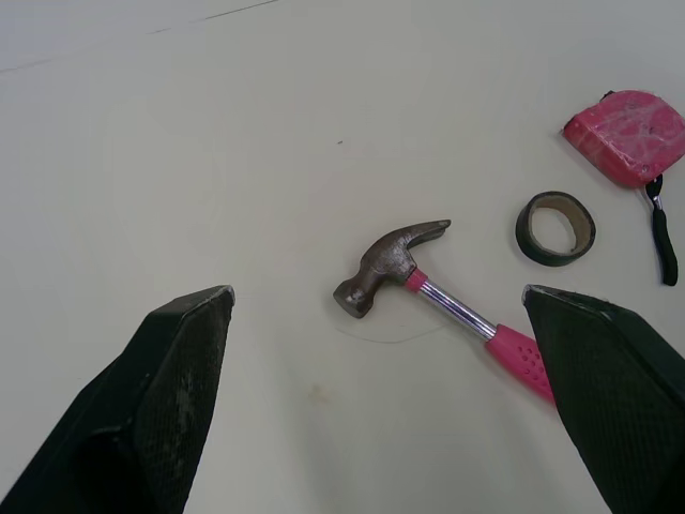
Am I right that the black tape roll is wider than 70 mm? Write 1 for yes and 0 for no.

0

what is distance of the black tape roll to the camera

246 mm.

